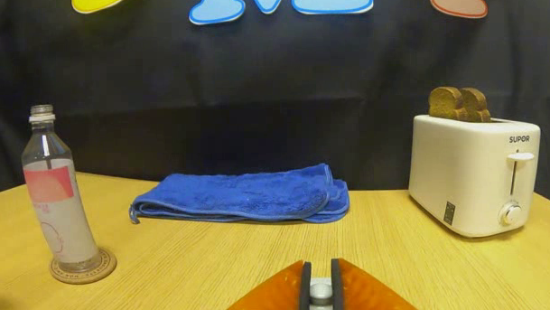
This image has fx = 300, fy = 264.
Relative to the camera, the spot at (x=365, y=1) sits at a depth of 17.8 inches.
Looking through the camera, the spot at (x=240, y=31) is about 19.5 inches away.
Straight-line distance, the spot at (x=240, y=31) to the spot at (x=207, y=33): 2.7 inches.
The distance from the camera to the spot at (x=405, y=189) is 20.8 inches.
